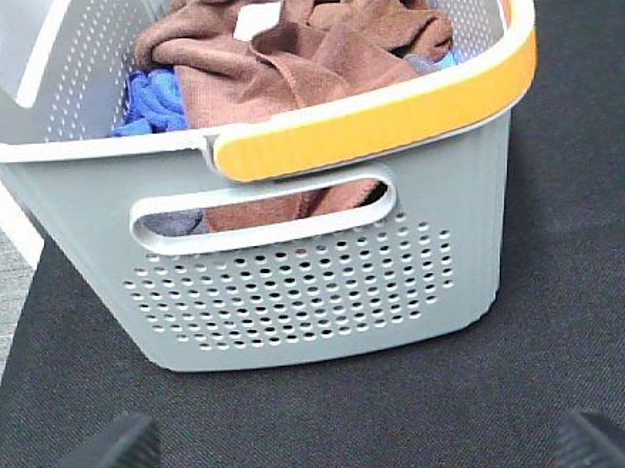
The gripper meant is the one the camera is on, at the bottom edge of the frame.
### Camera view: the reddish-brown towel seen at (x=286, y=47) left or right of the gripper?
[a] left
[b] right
[a]

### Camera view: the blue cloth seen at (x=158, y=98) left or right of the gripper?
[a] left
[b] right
[a]

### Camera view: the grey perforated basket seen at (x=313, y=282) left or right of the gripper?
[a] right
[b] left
[b]

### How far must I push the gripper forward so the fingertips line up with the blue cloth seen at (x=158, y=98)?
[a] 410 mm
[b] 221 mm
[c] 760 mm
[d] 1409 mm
[a]

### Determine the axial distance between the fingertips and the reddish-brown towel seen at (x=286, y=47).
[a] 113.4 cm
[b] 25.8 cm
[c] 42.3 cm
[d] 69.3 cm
[c]

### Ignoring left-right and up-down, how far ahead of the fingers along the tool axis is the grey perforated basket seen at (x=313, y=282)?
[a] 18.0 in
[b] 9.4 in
[b]

